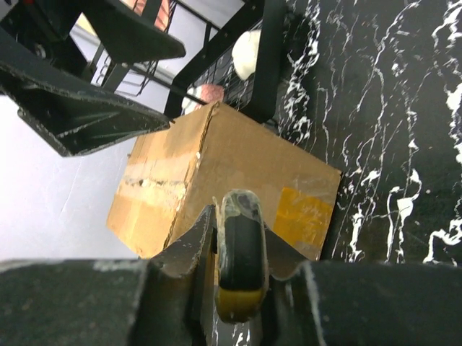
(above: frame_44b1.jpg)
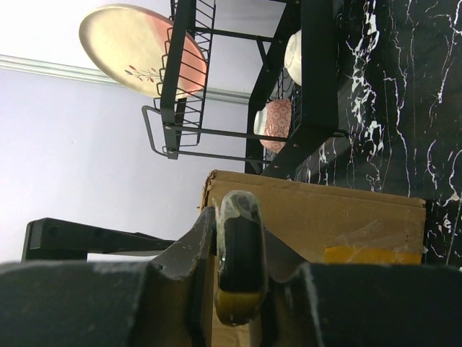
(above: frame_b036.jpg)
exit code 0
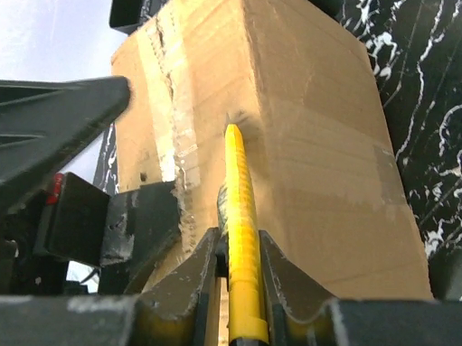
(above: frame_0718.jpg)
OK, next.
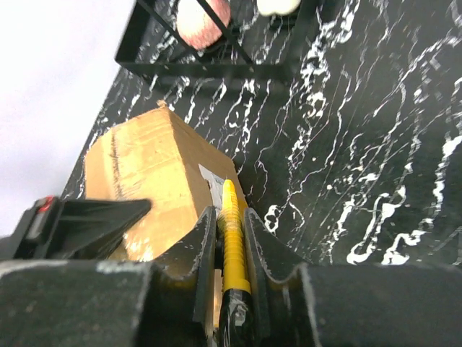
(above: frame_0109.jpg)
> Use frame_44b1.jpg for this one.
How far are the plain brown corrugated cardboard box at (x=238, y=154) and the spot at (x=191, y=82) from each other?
641mm
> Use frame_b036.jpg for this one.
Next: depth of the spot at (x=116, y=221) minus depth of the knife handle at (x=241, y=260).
756mm
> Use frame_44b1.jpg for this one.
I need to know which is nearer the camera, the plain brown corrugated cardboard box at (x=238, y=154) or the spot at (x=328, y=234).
the plain brown corrugated cardboard box at (x=238, y=154)
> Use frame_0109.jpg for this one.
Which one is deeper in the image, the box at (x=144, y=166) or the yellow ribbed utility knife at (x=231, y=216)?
the box
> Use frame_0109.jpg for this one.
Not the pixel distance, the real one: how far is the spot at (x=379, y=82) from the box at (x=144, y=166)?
349mm
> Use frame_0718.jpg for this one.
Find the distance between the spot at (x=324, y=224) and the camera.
190mm
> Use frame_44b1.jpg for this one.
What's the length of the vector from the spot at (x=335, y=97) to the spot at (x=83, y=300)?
399mm
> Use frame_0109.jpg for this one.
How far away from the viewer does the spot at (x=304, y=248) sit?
401mm
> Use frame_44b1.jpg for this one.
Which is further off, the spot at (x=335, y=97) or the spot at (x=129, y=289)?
the spot at (x=335, y=97)
